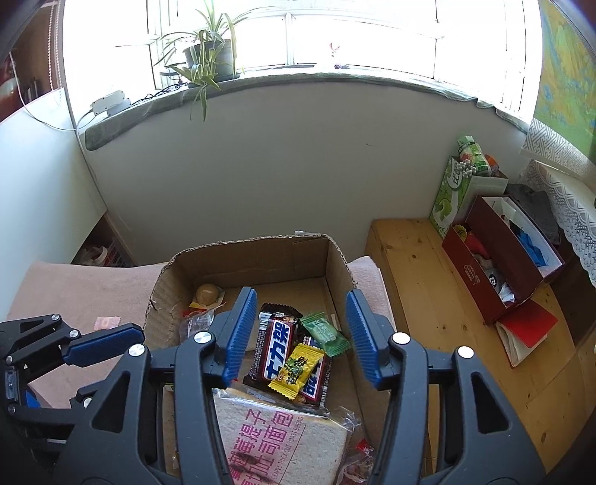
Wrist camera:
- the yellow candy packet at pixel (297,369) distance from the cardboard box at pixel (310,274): 11.2 cm
